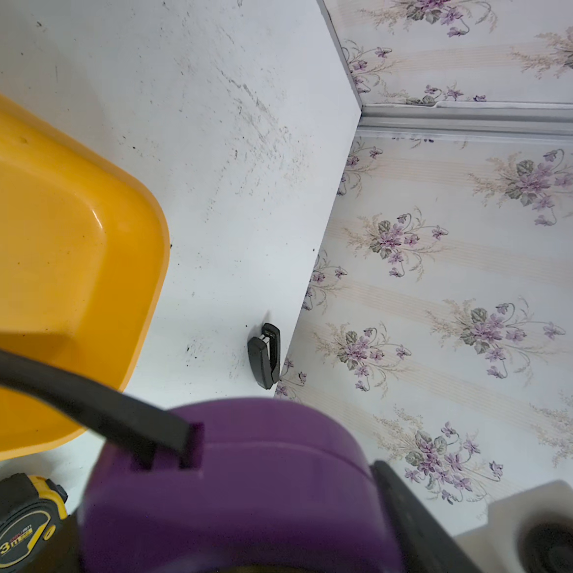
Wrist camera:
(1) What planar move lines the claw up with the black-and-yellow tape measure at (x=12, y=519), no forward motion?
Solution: left: 16.7 cm / down: 14.7 cm
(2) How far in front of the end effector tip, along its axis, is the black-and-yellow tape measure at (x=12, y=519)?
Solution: 7.5 cm
